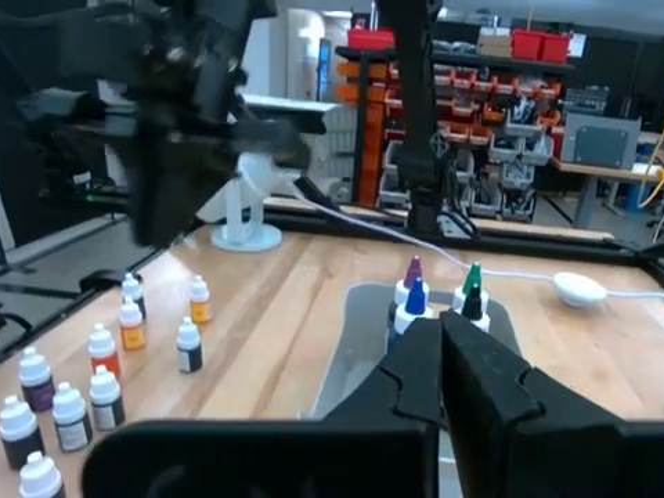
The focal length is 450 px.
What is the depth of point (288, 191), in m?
0.671
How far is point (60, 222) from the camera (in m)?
2.591
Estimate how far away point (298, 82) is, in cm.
448.2
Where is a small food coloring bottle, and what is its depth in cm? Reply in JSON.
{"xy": [35, 371], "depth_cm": 32.2}
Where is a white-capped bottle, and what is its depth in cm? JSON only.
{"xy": [68, 410], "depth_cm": 29.3}
